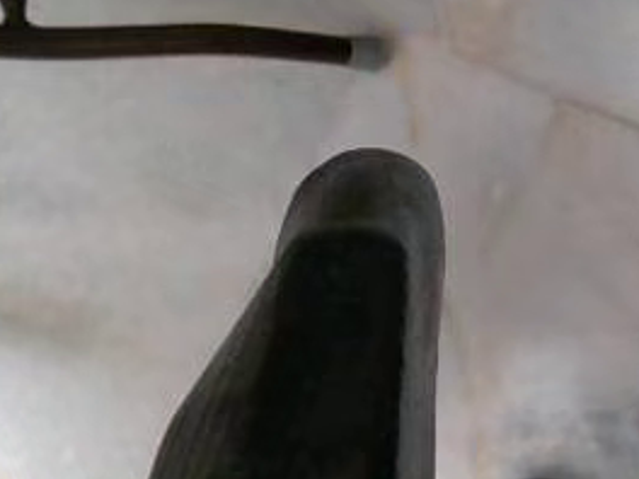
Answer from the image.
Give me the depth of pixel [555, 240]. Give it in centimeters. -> approximately 67.0cm
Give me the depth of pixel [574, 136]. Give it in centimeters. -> approximately 67.7cm
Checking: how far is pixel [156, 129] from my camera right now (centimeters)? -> approximately 77.0cm
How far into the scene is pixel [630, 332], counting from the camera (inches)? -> approximately 25.4in
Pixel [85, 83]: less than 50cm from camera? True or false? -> false
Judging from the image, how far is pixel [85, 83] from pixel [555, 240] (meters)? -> approximately 0.385m
